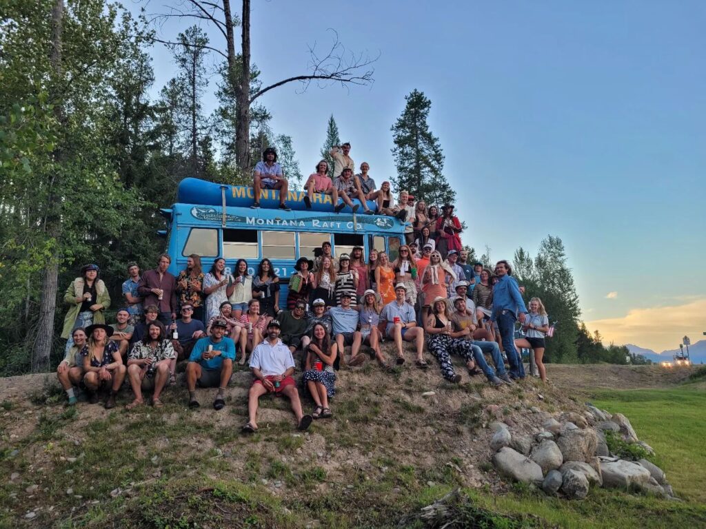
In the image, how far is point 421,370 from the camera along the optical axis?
10.1m

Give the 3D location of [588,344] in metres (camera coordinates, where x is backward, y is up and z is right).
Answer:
(-52.31, -8.80, 25.80)

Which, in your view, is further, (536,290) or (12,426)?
(536,290)

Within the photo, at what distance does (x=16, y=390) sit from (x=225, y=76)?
21878mm

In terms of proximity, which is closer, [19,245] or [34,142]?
[34,142]

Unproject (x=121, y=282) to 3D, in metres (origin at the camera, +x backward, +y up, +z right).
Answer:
(-21.70, -0.83, -10.52)

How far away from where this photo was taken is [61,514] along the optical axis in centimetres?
577

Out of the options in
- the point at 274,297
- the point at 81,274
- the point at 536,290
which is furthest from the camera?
the point at 536,290

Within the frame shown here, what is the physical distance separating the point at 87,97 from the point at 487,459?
55.6 feet

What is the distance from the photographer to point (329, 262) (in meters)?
10.9

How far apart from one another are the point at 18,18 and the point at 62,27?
1133 mm

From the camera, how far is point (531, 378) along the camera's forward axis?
11.5 meters

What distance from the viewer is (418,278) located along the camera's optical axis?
478 inches

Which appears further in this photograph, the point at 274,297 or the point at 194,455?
the point at 274,297

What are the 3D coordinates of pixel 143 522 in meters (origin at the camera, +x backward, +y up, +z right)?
(-4.93, -2.67, -2.17)

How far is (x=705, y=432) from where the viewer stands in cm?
1298

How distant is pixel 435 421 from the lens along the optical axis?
8867 mm

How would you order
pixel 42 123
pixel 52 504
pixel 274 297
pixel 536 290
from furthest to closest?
pixel 536 290
pixel 274 297
pixel 42 123
pixel 52 504

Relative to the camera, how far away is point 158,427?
24.2 ft

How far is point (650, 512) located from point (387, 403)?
4.37 metres

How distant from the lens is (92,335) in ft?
26.5

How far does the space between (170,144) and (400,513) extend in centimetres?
2928

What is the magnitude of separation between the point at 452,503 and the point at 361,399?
3839 mm
